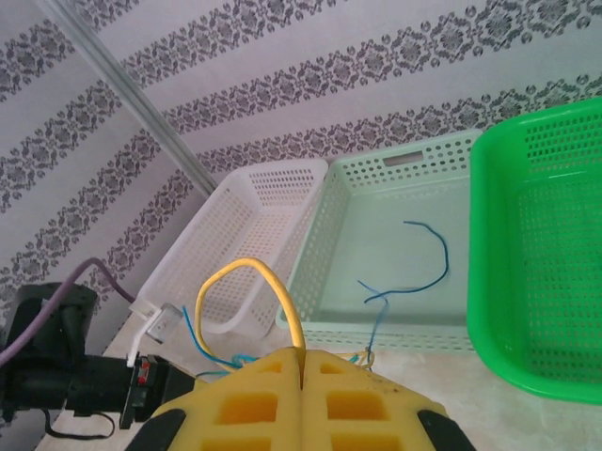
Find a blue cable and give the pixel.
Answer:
[446, 256]

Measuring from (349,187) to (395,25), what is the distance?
275 millimetres

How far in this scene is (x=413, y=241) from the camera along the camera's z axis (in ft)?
1.858

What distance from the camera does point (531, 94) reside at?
532 mm

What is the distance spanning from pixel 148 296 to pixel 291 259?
27.0 centimetres

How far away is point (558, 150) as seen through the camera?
507 mm

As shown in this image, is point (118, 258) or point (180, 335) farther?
point (118, 258)

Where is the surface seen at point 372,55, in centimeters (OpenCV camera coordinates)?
(11.4, -27.6, 58.4)

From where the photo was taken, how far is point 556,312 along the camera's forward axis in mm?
404

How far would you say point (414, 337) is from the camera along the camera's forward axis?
1.354ft

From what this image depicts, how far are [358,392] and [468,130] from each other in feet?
1.869

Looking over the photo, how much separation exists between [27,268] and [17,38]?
17.20 inches

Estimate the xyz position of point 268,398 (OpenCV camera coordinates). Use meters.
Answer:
(-0.006, 0.033, 0.071)

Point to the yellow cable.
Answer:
(246, 263)

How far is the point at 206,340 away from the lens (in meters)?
0.641

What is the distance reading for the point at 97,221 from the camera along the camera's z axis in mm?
813

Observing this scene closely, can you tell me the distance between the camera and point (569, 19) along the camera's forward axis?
17.69 inches

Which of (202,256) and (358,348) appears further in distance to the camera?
(202,256)

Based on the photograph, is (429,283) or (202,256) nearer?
(429,283)
